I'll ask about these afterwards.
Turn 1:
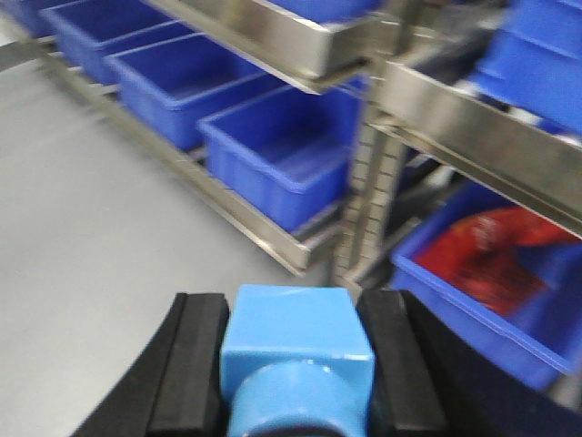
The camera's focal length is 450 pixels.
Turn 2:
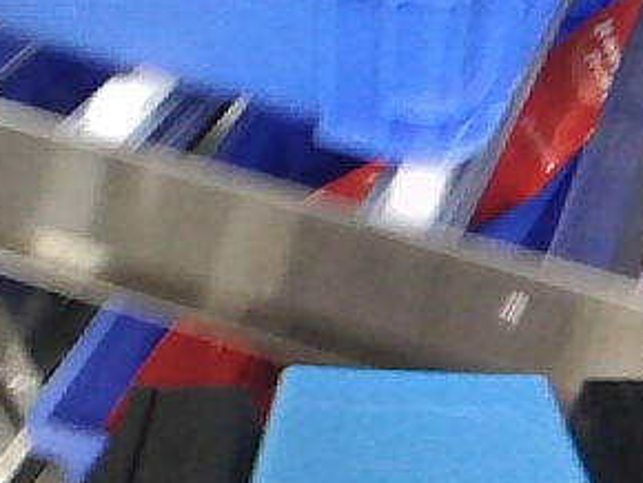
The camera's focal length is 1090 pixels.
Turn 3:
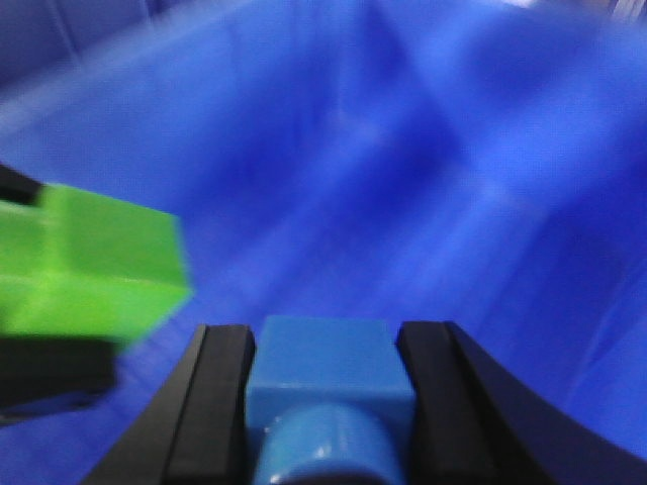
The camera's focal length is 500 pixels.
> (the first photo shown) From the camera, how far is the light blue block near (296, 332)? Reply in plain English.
Along the camera's viewing axis, the light blue block near (296, 332) is 9.1 cm out.
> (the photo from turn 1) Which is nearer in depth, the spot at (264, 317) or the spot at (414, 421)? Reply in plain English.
Between the spot at (414, 421) and the spot at (264, 317), the nearer to the camera turns out to be the spot at (414, 421).
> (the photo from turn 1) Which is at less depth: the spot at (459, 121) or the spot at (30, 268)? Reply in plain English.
Between the spot at (459, 121) and the spot at (30, 268), the one that comes first in depth is the spot at (459, 121).
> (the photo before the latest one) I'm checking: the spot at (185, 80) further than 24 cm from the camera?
Yes
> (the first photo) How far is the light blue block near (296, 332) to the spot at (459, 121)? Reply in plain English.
The direct distance between the light blue block near (296, 332) and the spot at (459, 121) works out to 56.6 cm.
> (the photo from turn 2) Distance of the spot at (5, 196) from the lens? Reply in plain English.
From where the picture was taken, the spot at (5, 196) is about 55.1 cm away.
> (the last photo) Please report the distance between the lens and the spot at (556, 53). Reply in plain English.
The photo places the spot at (556, 53) at a depth of 34.5 cm.
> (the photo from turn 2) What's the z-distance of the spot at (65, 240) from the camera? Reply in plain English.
The spot at (65, 240) appears at a camera distance of 55.2 cm.
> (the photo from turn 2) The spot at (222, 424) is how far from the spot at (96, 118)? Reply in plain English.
Measured in 3D, the distance from the spot at (96, 118) to the spot at (222, 424) is 45.1 cm.
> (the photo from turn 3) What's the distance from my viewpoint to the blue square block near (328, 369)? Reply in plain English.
The estimated depth of the blue square block near (328, 369) from the camera is 8.9 cm.
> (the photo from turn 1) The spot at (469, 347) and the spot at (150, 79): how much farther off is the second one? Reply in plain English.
The additional distance from the camera to the spot at (150, 79), beyond the spot at (469, 347), is 121.7 cm.
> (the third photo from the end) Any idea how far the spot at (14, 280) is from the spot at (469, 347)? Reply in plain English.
The spot at (14, 280) and the spot at (469, 347) sit about 142.5 cm from each other.
